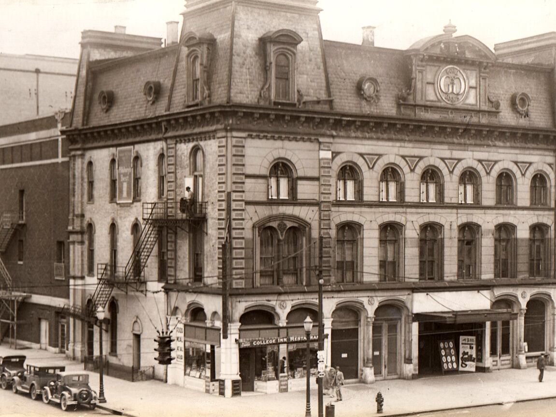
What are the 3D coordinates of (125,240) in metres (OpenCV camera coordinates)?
(-5.93, 1.26, 43.61)

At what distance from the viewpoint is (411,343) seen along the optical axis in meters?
43.8

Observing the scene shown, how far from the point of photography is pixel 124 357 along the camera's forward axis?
44.0 meters

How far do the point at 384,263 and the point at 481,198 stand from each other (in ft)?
16.9

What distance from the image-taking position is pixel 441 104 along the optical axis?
44174mm

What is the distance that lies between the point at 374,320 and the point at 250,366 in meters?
5.79

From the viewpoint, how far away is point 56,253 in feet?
151

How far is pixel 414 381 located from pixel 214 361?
26.9 feet

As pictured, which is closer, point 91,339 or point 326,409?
point 326,409

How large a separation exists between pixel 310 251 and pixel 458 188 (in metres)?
7.42

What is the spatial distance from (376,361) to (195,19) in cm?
1475

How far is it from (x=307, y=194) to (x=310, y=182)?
0.49m

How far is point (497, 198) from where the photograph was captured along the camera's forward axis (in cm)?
4594

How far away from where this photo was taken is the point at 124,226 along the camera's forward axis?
43.6 meters

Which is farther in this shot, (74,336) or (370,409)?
(74,336)

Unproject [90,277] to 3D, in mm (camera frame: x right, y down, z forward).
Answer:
(-7545, 2774, 44961)

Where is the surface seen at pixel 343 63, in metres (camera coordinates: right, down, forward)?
(2.49, -5.49, 42.36)

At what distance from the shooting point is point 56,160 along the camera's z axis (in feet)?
150

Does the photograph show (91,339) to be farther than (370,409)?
Yes

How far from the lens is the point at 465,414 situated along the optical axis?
1529 inches

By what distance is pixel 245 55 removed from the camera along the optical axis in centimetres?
3998
